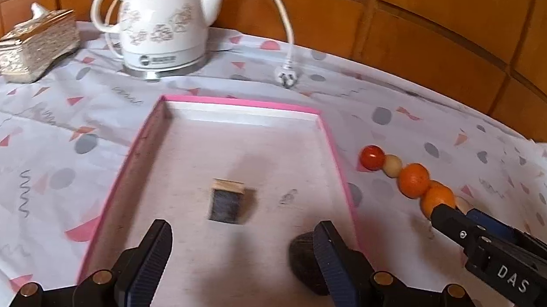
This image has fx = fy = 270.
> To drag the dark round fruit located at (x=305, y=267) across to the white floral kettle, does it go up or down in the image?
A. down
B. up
B. up
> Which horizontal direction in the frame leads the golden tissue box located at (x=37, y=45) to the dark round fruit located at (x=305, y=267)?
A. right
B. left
A. right
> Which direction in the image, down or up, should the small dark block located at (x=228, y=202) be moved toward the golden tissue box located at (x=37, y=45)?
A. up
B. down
A. up
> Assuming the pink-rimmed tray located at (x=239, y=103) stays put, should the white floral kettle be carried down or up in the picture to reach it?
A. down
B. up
A. down
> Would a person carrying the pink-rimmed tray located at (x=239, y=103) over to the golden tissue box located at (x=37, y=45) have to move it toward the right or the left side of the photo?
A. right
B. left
B. left
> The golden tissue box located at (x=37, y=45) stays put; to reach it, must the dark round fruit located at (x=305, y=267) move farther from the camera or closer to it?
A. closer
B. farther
B. farther
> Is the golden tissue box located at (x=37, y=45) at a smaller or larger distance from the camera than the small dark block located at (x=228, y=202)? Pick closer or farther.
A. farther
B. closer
A. farther
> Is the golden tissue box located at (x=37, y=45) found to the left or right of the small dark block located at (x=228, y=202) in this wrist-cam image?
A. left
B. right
A. left
